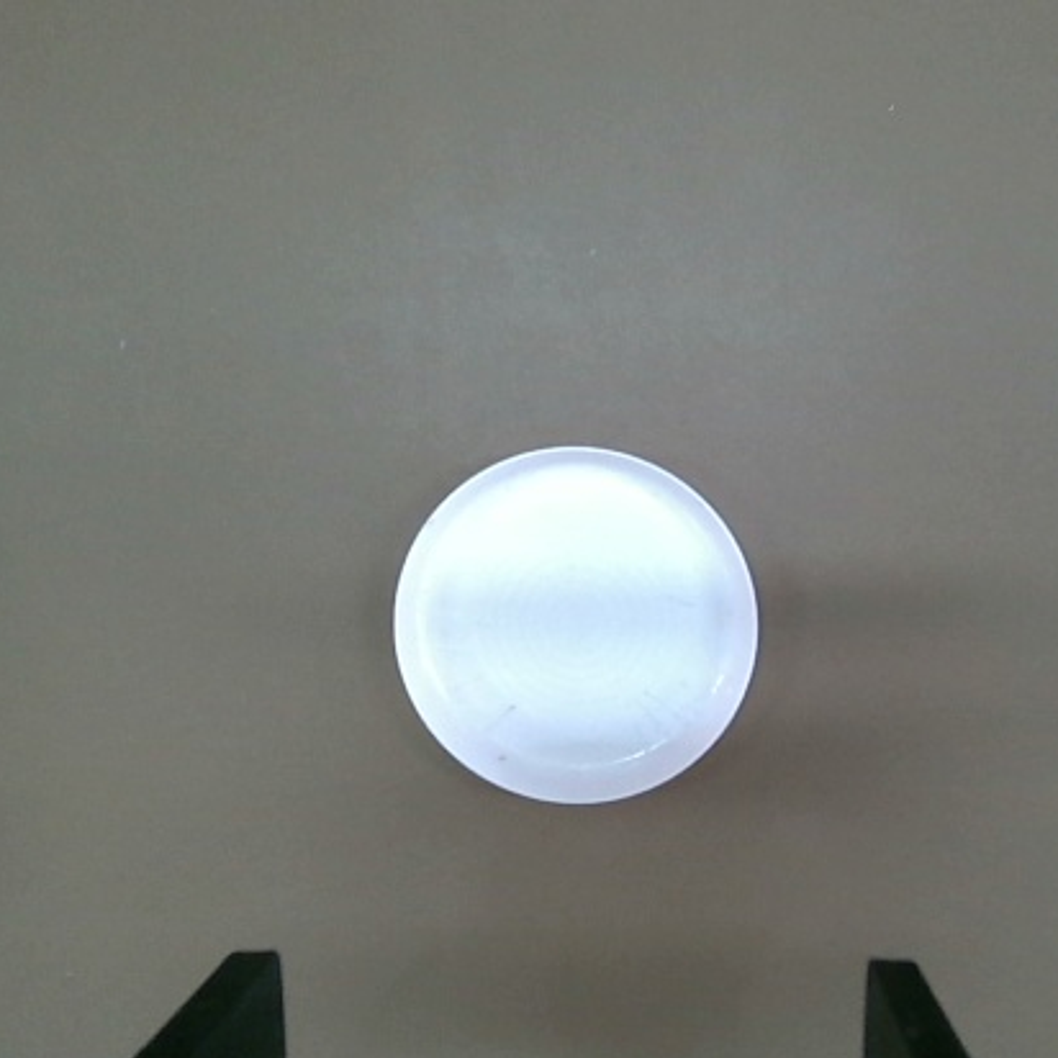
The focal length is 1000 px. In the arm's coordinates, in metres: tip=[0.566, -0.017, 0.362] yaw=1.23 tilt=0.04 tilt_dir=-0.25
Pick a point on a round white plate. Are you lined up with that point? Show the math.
Round white plate: pixel (579, 625)
Where the gripper would land: (618, 630)
Gap right in the image ≈ -0.020 m
Gap up in the image ≈ 0.003 m
Image right, in the arm's axes = (cos(yaw), sin(yaw)) = (cos(1.23), sin(1.23)) = (0.334, 0.942)
Image up, in the arm's axes = (-sin(yaw), cos(yaw)) = (-0.942, 0.334)
Move = gap right * image right + gap up * image up = -0.020 * (0.334, 0.942) + 0.003 * (-0.942, 0.334) = (-0.010, -0.018) m
Goal = tip + move = (0.566, -0.017) + (-0.010, -0.018) = (0.556, -0.035) m
Length of the move = sqrt((-0.010)^2 + (-0.018)^2) = 0.021 m
Lined up (within 0.02 m)? 0.021 >= 0.02, so no
